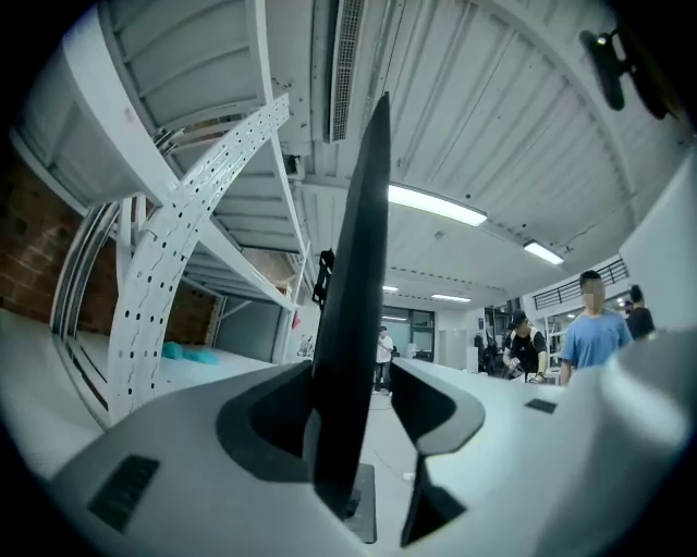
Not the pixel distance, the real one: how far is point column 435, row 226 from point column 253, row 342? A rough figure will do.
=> around 2.6m
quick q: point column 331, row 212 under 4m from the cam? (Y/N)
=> Y
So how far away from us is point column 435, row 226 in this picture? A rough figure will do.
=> around 2.2m
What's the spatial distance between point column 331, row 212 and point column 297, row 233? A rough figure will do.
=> around 1.4m
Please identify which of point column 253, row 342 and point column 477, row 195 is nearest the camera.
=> point column 253, row 342
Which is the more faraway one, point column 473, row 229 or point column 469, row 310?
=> point column 469, row 310
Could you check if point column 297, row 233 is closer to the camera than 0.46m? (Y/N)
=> N
